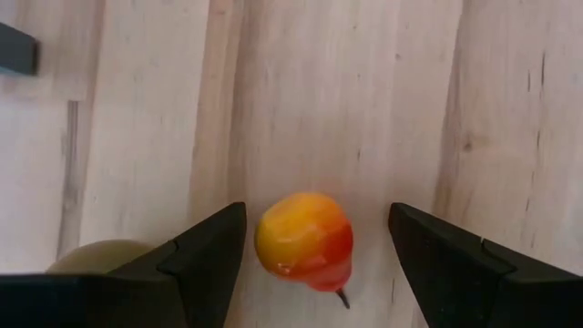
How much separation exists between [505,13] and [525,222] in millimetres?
75

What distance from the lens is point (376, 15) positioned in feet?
0.345

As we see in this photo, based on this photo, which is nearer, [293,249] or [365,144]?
[293,249]

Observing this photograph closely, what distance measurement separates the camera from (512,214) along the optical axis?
106 millimetres

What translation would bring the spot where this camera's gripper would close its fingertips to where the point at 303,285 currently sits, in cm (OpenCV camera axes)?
(-0.6, 2.6, 0.2)

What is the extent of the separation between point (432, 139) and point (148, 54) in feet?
0.362

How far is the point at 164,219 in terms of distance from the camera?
0.114 m

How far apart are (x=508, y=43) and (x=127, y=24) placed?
139 mm

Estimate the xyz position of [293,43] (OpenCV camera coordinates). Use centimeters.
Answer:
(0.0, -4.5, 10.7)

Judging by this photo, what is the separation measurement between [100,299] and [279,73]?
3.52 inches

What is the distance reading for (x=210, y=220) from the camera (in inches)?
3.43

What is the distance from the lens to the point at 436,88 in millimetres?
105

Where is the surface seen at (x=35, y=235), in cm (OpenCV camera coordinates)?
(-10.4, 2.8, 11.7)

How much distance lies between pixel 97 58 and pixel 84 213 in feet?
0.199

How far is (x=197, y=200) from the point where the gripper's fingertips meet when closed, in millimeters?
48

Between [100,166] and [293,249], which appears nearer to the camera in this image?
[293,249]

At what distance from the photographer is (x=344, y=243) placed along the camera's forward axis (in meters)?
0.089

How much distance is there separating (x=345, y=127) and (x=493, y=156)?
54 mm

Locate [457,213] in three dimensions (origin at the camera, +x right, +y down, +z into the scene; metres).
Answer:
(0.060, 0.017, 0.107)

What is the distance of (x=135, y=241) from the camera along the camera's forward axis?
108mm

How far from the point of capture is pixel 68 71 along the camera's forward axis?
113mm

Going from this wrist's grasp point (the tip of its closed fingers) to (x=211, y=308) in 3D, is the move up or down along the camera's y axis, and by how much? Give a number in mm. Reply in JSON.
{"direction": "down", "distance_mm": 17}

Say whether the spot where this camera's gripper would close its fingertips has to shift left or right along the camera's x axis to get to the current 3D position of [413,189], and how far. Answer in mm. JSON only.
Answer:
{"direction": "right", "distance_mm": 33}

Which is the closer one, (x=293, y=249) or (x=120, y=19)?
(x=293, y=249)

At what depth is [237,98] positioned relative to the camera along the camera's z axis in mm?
110
